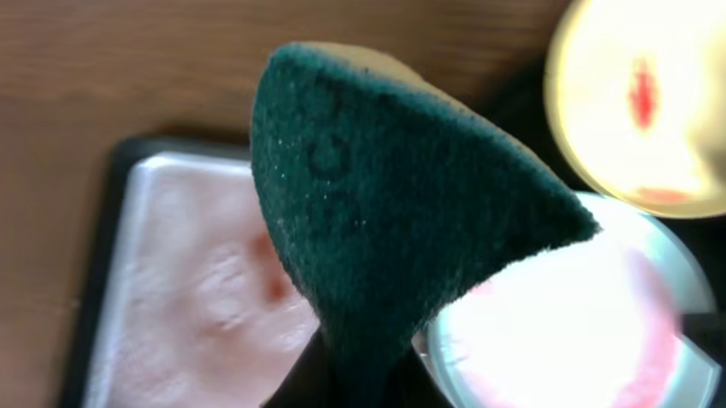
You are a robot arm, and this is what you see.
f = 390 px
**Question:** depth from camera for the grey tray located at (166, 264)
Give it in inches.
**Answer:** It's 11.8 inches away.

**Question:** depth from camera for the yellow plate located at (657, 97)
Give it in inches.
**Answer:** It's 11.0 inches away.

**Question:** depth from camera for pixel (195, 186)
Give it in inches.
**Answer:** It's 11.9 inches away.

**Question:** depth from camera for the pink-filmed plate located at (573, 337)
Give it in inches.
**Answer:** It's 10.8 inches away.

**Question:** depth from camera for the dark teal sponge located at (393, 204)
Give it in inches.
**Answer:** It's 2.6 inches away.

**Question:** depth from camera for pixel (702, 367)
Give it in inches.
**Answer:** It's 10.5 inches away.

